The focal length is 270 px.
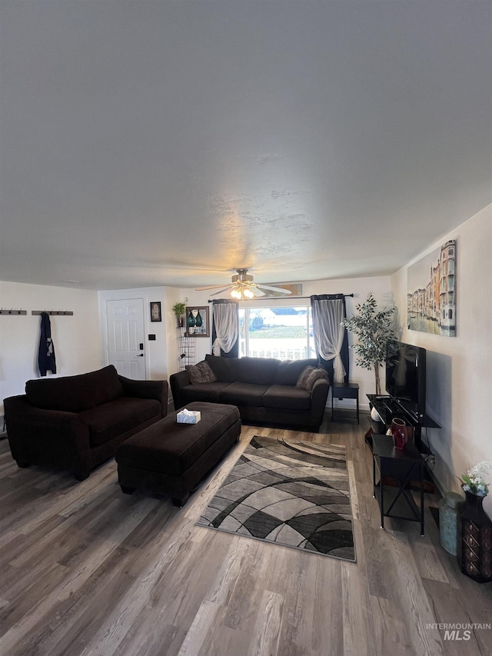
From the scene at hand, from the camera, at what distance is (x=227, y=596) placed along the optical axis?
5.10ft

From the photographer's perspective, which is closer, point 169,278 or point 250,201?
point 250,201

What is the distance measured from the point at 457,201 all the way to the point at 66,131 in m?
1.99

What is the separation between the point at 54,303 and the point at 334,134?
532 cm

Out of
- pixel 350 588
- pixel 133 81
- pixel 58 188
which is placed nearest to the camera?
pixel 133 81

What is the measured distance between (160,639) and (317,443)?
2525mm

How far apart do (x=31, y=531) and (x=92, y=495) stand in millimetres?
482

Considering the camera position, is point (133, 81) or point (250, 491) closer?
point (133, 81)

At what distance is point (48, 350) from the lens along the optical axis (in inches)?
177

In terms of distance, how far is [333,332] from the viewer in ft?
15.2

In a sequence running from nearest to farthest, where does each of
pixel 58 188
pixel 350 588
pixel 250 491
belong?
pixel 58 188 < pixel 350 588 < pixel 250 491

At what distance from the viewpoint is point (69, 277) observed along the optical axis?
12.7 ft

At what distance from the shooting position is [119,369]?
18.6ft

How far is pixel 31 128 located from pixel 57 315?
4741mm

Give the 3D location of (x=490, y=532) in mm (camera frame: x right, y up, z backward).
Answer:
(1445, -1211, -1578)

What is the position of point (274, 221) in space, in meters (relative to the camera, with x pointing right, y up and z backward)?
(0.19, 0.72, -1.80)

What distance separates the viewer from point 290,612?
1469mm

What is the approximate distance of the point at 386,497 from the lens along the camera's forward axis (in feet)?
7.79

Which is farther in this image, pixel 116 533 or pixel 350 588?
pixel 116 533

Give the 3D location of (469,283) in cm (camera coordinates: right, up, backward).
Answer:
(157, 31, -188)

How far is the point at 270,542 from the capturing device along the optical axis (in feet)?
6.35

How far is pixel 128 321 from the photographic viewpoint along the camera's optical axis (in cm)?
550

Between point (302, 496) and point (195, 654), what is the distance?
4.50 feet
